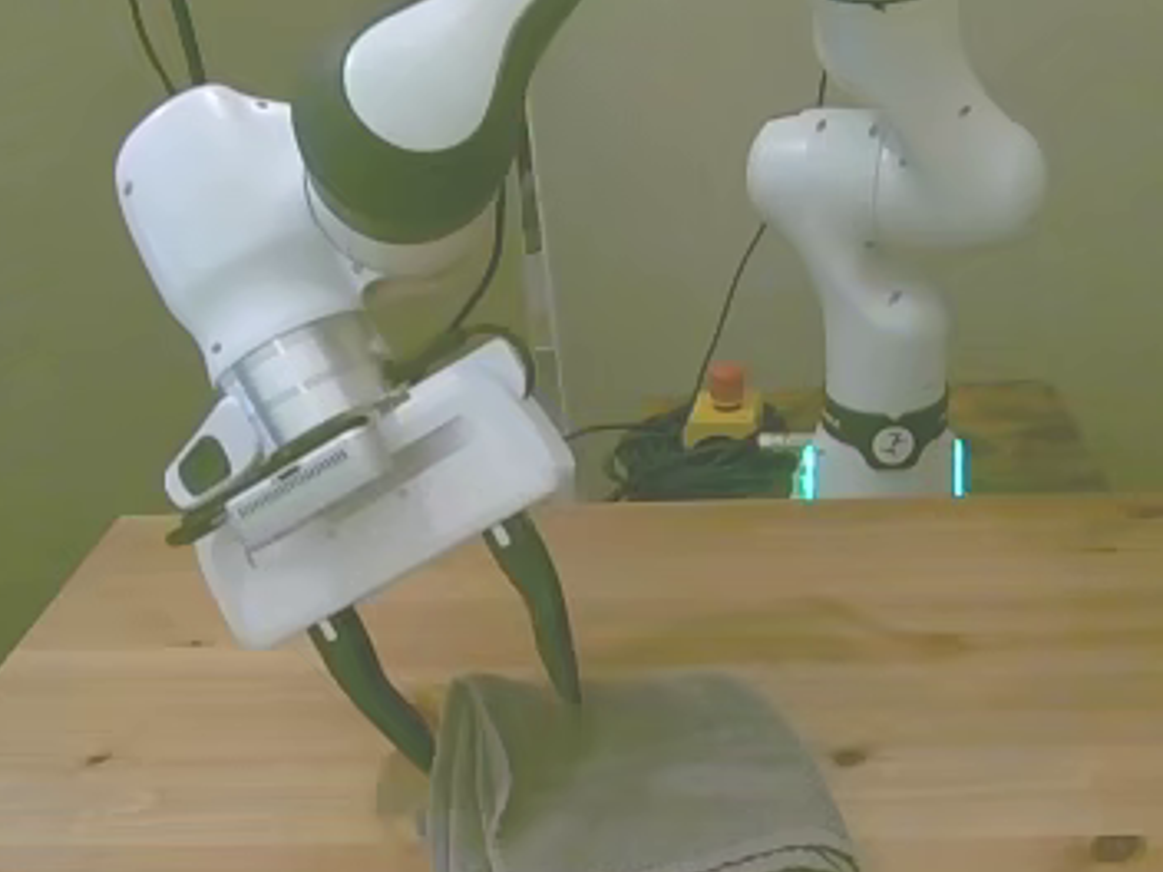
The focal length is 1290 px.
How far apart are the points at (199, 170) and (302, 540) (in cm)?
18.1
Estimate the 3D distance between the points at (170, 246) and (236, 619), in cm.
18.7
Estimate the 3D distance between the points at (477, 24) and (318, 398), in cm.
18.4
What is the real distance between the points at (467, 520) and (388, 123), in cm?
18.7
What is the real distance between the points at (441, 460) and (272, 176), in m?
0.158
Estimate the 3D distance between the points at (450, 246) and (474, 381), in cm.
6.4
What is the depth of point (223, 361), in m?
0.619
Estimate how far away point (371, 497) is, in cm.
64.4
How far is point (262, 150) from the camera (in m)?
0.628
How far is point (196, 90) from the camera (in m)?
0.616
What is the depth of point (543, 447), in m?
0.625
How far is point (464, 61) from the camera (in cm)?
56.2
